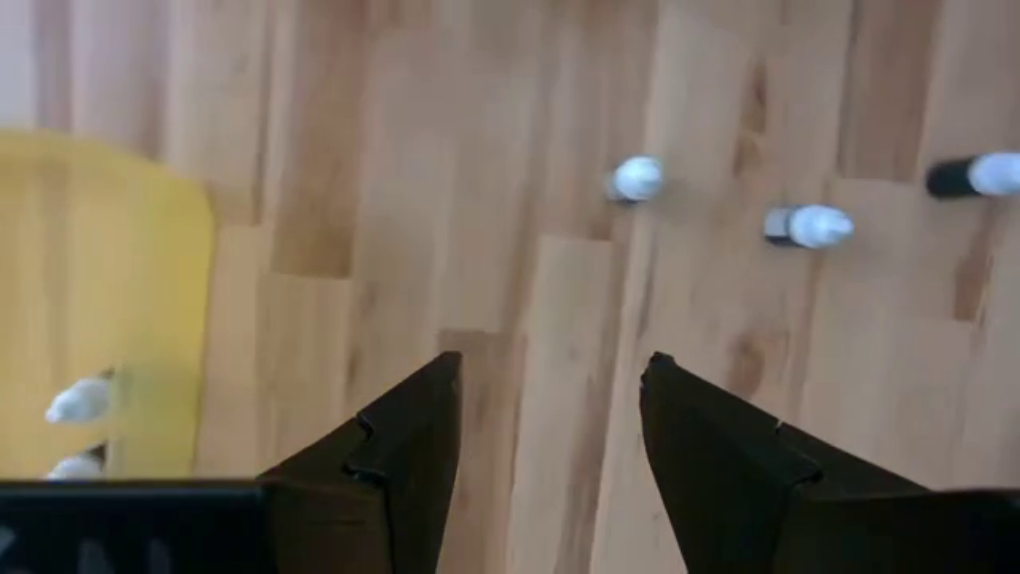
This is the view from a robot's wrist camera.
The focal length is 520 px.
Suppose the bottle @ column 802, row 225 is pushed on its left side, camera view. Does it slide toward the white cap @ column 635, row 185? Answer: no
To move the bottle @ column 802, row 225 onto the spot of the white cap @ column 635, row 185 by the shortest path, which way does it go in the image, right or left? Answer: left
